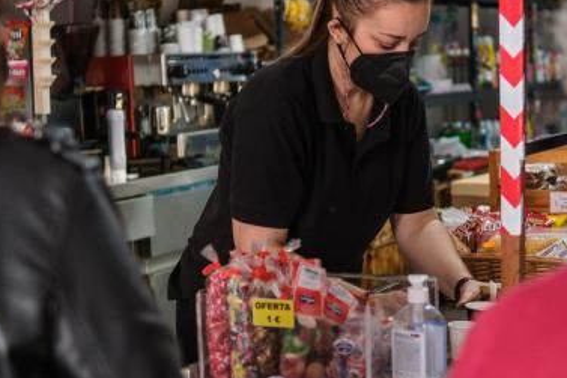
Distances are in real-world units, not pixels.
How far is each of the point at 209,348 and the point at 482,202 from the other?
3087 mm

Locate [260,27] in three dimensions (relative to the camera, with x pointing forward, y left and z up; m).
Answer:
(6.07, 0.12, 0.88)

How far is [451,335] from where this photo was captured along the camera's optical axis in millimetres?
2258

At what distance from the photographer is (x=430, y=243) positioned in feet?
9.32

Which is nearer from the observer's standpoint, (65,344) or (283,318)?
(65,344)

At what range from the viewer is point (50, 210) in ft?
4.05

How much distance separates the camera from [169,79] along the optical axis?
16.7 feet

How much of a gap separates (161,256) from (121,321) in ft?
12.4

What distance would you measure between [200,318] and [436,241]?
846 mm

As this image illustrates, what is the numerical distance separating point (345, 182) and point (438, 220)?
37cm

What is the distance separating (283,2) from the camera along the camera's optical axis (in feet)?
19.4

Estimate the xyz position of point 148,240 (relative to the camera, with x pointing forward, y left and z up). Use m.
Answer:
(4.96, 0.59, -0.22)

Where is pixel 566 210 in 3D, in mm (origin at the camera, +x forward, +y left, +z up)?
(3242, -833, -63)

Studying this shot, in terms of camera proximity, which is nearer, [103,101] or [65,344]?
[65,344]

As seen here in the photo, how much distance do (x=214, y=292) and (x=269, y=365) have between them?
6.9 inches

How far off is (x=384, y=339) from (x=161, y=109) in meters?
3.27

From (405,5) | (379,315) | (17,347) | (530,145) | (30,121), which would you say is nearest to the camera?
(17,347)

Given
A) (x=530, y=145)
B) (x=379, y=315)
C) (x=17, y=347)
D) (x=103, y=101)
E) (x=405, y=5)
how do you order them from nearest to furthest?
(x=17, y=347) → (x=379, y=315) → (x=405, y=5) → (x=530, y=145) → (x=103, y=101)

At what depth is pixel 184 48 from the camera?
5.29 metres

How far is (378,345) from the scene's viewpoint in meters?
2.06

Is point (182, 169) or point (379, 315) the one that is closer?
point (379, 315)

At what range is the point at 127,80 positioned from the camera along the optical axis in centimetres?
507

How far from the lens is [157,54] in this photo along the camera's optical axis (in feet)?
16.7
